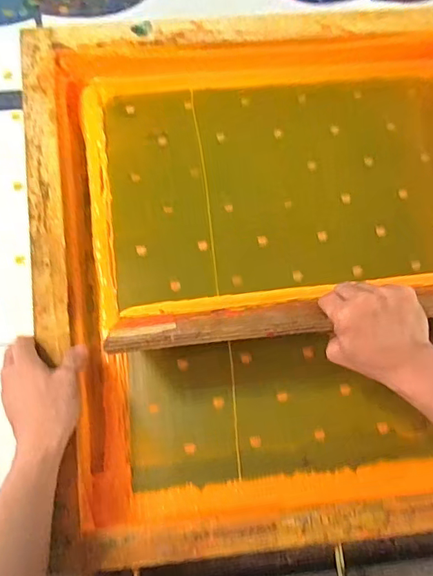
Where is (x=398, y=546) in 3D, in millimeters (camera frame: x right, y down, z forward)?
(222, 314, 505)

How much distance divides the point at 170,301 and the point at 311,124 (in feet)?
1.019

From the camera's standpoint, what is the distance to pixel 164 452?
52.1 cm

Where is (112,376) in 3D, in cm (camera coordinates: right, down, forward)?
(-12.1, 10.8, 55.5)

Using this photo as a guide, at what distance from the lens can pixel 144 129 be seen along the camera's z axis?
69.4 cm

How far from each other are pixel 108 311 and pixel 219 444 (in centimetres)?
21.0

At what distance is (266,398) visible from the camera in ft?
1.788

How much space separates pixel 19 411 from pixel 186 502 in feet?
0.650

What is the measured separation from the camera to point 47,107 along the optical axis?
2.162ft

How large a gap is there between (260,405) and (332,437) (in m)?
0.093

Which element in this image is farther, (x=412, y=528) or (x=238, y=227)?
(x=238, y=227)

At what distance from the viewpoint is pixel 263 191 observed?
657 mm

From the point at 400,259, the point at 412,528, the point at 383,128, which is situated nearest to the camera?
the point at 412,528

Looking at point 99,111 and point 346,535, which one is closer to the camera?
point 346,535

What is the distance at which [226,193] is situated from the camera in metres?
0.657

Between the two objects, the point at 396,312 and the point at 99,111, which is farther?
the point at 99,111

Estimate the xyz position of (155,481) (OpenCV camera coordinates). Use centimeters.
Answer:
(-7.0, 22.1, 50.6)

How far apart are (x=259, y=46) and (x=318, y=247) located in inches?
10.81

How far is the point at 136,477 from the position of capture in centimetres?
50.8

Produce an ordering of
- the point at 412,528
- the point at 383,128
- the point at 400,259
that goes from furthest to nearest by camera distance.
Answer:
the point at 383,128 > the point at 400,259 > the point at 412,528

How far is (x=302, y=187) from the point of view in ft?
2.146

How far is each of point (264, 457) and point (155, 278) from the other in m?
0.258

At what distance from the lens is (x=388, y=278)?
58.2cm
